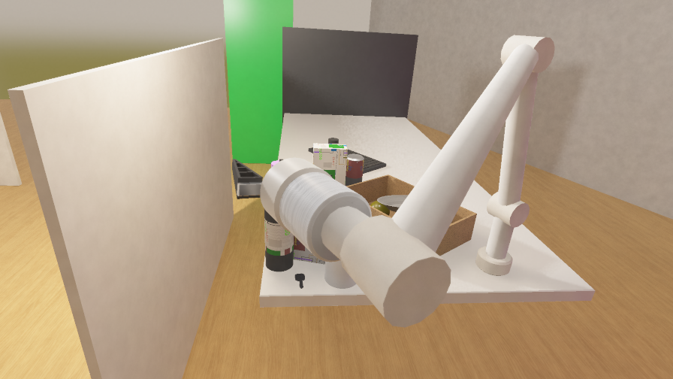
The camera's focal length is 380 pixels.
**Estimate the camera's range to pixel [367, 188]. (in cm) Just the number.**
109.0

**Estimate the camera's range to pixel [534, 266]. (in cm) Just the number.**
86.6

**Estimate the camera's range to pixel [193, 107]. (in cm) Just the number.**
140.4

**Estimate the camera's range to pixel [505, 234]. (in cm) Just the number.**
79.5

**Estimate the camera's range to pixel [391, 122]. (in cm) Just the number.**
205.4

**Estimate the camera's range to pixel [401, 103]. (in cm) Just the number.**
215.9

